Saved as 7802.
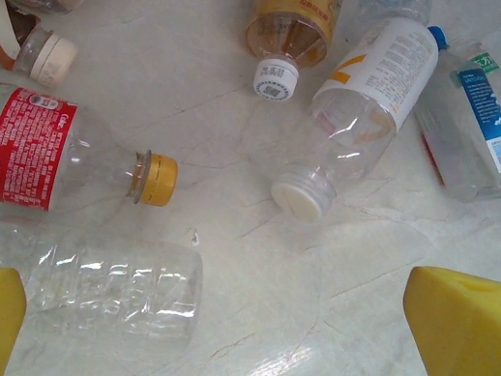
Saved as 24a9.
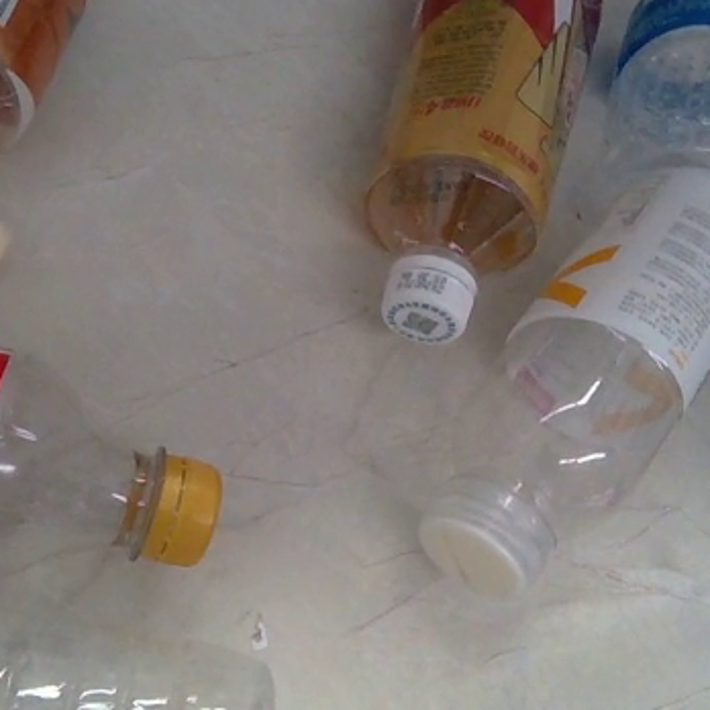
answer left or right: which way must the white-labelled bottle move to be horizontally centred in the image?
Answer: left
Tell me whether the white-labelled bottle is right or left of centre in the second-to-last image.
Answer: right
